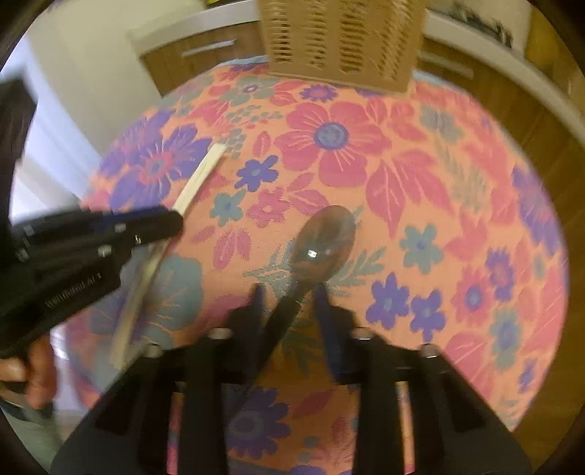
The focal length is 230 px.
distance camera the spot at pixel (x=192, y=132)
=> It's 0.20 m away.
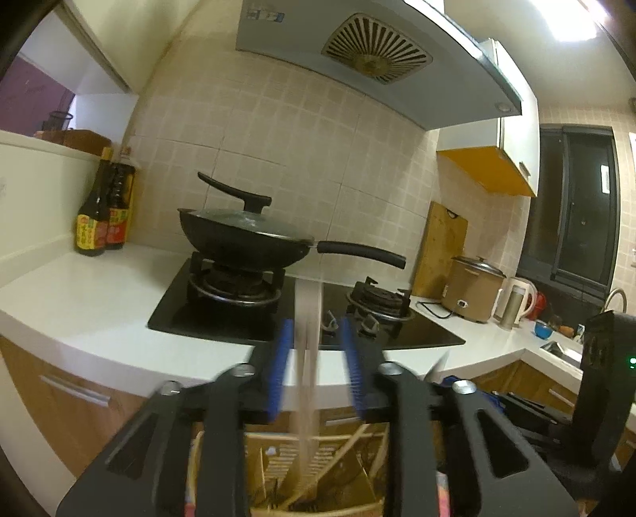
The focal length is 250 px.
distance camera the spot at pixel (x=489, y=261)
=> It's 1.15 m away.
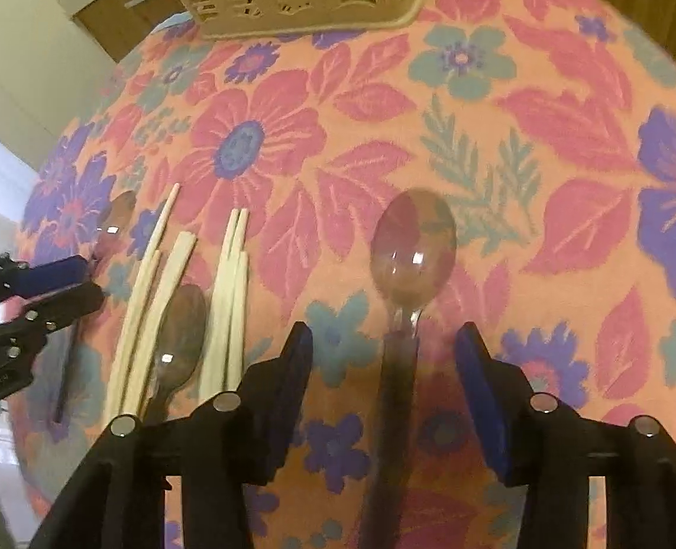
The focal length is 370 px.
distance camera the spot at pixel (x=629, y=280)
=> It's 0.11 m away.
